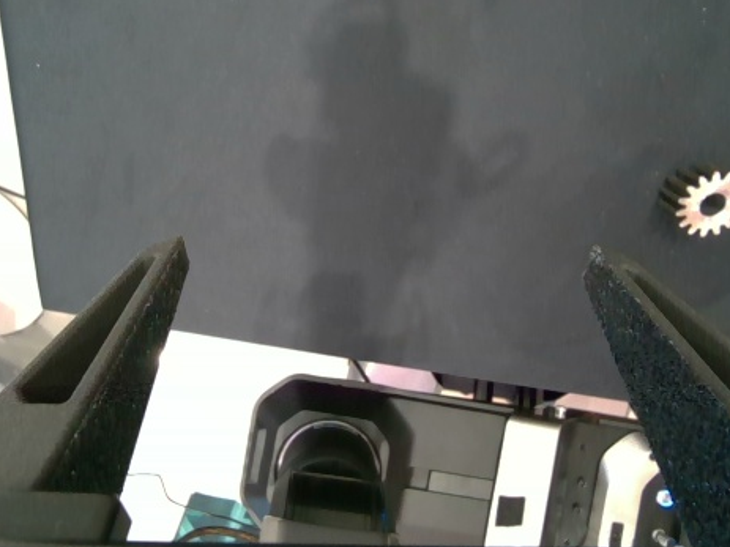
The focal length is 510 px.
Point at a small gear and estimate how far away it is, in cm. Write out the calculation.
Location: (702, 196)
Endpoints: (704, 171), (704, 237)
Span in the image = 237 - 171 = 66 px
Actual span ~ 4.2 cm
Depth = focal length * actual span / span in the image = 510 * 4.2 / 66 = 32.5 cm
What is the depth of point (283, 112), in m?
0.33
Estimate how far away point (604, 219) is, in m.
0.35
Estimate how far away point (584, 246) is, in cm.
35.6
